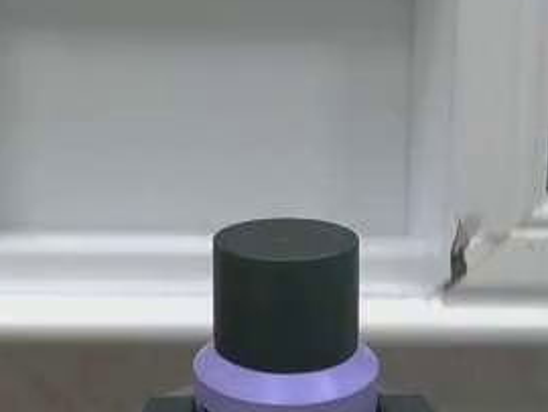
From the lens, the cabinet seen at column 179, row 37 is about 49.4 cm away.
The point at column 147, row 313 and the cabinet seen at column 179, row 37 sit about 18.9 cm from each other.
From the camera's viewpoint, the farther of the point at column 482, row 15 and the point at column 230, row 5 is the point at column 230, row 5.
